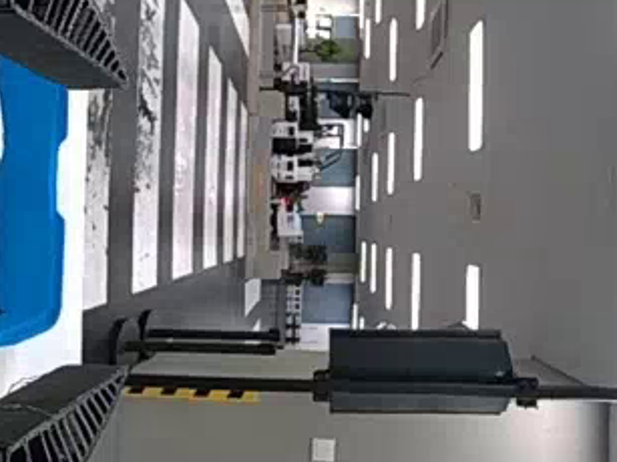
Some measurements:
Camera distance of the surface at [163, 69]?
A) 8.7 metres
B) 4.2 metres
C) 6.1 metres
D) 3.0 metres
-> D
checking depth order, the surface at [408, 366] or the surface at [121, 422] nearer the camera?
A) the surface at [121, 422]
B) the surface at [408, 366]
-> B
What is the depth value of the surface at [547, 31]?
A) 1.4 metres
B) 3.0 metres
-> B
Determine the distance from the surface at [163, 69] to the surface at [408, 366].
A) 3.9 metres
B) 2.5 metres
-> B
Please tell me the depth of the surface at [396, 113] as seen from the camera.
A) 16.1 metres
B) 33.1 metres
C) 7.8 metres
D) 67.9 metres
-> C
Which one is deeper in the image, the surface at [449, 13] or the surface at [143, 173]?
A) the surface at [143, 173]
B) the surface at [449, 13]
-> B
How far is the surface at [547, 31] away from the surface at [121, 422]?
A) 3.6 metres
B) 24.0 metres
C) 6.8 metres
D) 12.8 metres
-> A
